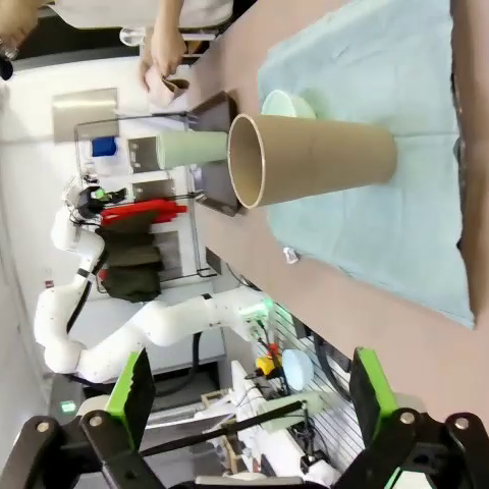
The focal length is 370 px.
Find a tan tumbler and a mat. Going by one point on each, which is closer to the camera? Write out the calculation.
Tan tumbler: at (313, 157), depth ≈ 30.9 cm
Mat: at (394, 234), depth ≈ 37.5 cm
Comparison: 30.9 < 37.5
Answer: tan tumbler
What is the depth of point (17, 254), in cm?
399.4
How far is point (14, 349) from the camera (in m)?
3.496
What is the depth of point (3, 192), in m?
3.745
